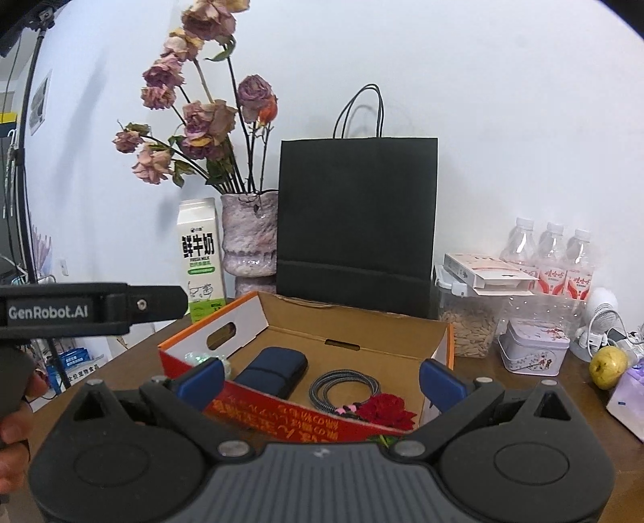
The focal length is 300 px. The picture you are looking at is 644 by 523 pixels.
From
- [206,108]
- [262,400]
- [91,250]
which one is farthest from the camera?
[91,250]

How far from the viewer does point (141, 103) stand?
631mm

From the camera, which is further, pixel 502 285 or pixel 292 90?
pixel 292 90

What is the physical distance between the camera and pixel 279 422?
0.270m

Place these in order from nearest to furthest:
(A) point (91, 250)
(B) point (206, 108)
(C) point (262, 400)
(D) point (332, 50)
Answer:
1. (C) point (262, 400)
2. (B) point (206, 108)
3. (D) point (332, 50)
4. (A) point (91, 250)

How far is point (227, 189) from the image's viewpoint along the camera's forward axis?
492 mm

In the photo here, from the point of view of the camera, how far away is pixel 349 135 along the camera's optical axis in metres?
0.496

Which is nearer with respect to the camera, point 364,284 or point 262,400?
point 262,400

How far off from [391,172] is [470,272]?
0.578 ft

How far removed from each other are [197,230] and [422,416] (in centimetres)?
45.6

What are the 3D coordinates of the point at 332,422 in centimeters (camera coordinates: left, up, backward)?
(-0.8, -11.3, -23.9)

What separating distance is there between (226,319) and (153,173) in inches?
10.75

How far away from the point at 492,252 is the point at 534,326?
15.3cm

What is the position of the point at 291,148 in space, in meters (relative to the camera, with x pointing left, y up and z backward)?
(0.051, 0.228, -0.440)

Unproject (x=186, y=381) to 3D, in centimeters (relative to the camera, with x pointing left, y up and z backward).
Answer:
(5.0, -3.3, -9.8)

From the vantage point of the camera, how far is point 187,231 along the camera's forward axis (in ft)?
1.582

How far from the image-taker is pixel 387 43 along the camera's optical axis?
402 mm

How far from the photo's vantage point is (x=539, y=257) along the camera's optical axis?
421mm

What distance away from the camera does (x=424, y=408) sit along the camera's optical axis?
330 mm

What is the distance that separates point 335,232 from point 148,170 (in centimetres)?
32.7

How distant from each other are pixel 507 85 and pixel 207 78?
645 millimetres

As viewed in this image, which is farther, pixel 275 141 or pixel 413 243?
pixel 275 141

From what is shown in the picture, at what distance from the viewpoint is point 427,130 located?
1.453ft
